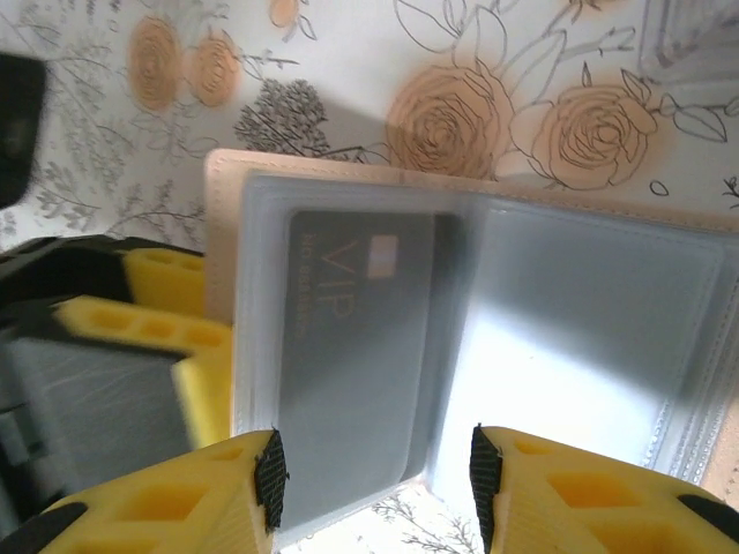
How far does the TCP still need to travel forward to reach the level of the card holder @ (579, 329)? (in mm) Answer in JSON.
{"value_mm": 36}

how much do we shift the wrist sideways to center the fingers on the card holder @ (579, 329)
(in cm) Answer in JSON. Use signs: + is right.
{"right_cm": 5.6}

